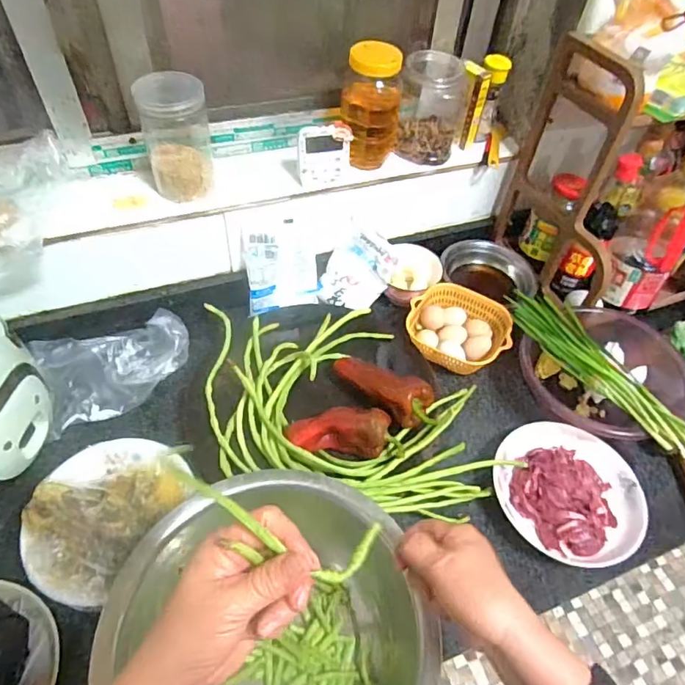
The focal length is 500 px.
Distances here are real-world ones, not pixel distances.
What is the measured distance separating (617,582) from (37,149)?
1.578 meters

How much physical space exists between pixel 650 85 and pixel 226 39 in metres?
0.595

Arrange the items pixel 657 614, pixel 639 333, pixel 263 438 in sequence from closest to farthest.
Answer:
pixel 263 438, pixel 639 333, pixel 657 614

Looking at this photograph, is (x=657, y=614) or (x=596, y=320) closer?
(x=596, y=320)

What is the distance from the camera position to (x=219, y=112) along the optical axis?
0.767m

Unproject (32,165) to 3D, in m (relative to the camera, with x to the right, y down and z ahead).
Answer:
(-0.370, -0.212, 0.600)

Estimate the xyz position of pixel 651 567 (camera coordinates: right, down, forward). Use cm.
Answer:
(83.6, 60.7, 135.3)

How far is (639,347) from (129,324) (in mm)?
773

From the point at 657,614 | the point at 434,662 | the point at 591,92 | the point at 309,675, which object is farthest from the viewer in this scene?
the point at 657,614

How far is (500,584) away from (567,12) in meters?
0.759

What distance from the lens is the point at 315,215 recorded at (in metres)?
0.761

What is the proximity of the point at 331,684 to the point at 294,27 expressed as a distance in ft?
2.893

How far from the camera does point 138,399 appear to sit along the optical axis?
67.8 cm

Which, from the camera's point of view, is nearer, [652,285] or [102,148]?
[102,148]

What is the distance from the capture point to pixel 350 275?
800 mm

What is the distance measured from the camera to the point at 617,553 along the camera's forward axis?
1.914 ft

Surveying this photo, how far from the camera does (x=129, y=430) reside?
68.1 centimetres

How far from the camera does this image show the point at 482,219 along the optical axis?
90.6 centimetres

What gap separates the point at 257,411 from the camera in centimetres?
63.4

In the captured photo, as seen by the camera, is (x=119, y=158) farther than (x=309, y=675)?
Yes

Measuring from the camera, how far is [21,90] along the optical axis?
73.3 centimetres

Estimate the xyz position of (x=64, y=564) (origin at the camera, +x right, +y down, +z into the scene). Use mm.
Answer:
(-290, 232, 525)

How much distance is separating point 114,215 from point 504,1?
0.666 m
